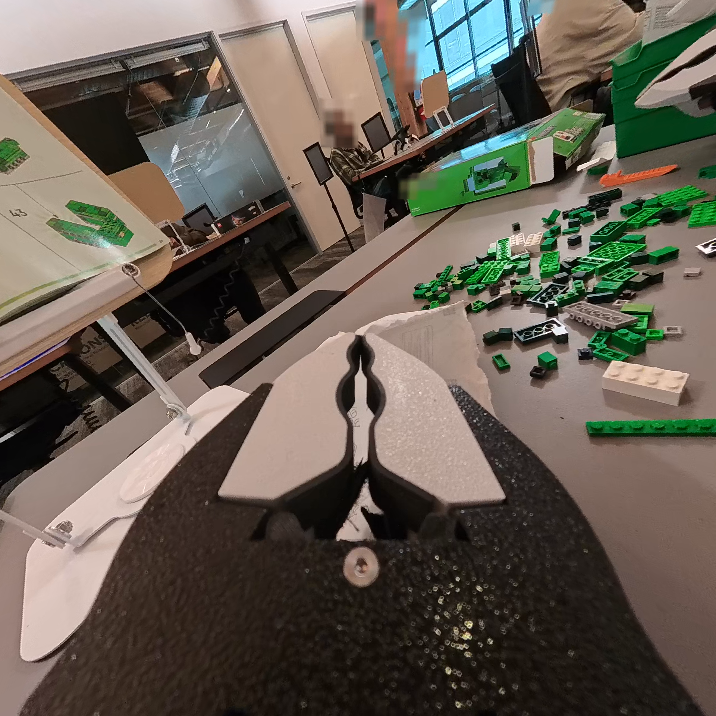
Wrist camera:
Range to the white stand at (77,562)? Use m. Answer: Maybe 0.240 m.
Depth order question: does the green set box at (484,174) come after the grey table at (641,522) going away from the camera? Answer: Yes.
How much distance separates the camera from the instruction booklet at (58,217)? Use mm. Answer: That's 244 mm.
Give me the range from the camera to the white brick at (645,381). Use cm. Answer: The depth is 16.4 cm.
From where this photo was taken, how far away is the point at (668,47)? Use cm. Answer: Maybe 37.5 cm.
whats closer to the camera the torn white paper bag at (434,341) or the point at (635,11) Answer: The closer one is the torn white paper bag at (434,341).
